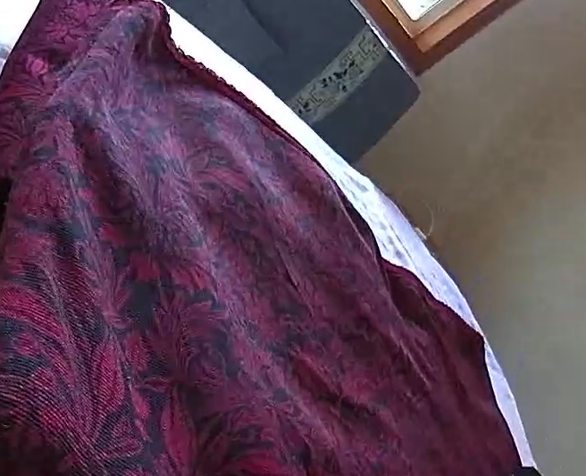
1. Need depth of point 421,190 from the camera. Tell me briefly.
The depth of point 421,190 is 197 centimetres.
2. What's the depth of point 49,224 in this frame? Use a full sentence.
As far as I can tell, point 49,224 is 10 centimetres from the camera.
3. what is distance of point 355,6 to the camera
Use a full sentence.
The distance from the camera to point 355,6 comes out to 133 centimetres.
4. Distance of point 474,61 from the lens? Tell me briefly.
From the lens, point 474,61 is about 170 centimetres away.
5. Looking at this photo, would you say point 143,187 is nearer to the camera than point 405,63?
yes
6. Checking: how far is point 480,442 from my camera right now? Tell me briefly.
Along the camera's viewing axis, point 480,442 is 33 centimetres out.
